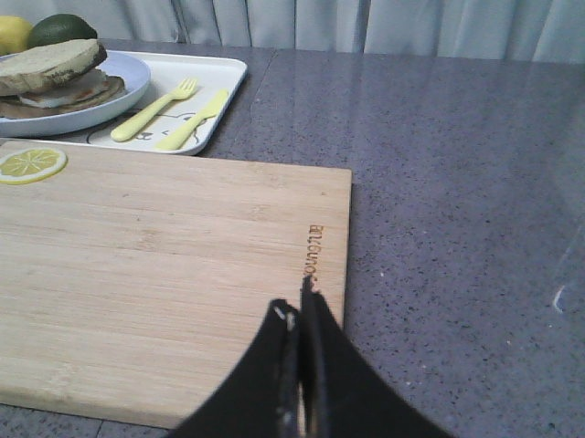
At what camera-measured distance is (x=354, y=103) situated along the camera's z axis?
1.840 ft

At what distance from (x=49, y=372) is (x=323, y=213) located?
0.678 ft

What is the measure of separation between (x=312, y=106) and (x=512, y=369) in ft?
1.23

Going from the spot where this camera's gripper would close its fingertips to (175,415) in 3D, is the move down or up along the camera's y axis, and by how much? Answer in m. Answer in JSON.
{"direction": "down", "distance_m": 0.071}

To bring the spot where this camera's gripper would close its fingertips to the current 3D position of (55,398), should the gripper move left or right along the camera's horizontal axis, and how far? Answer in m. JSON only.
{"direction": "left", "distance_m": 0.123}

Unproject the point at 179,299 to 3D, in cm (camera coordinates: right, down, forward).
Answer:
(-6.8, 5.7, 28.1)

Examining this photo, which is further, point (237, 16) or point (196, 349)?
point (237, 16)

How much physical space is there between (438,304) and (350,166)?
0.18m

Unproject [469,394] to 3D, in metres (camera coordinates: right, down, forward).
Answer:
(0.099, 0.103, 0.251)

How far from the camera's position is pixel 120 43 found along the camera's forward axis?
2.428 ft

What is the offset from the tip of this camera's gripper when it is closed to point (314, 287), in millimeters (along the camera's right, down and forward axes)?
(13, 19, 174)

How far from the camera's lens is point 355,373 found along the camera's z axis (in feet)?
0.26

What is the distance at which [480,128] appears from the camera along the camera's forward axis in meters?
0.51

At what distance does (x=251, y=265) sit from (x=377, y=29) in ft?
1.73

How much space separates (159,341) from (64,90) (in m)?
0.33

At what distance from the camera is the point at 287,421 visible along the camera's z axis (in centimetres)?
6.5

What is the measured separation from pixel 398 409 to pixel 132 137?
1.489 ft

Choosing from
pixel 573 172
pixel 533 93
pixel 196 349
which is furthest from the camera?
pixel 533 93

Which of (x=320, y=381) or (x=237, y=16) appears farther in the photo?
(x=237, y=16)

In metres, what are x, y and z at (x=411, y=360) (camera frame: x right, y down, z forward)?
(0.072, 0.090, 0.267)

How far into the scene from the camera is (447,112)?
54.3 centimetres

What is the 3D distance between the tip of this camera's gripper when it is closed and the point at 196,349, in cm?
15.5

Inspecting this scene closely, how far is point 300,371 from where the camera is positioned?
0.317 ft

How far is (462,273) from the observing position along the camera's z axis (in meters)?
0.33

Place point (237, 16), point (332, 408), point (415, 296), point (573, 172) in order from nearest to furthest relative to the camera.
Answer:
point (332, 408)
point (415, 296)
point (573, 172)
point (237, 16)

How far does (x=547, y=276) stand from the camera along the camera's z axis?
0.32 meters

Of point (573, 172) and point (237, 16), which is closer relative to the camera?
point (573, 172)
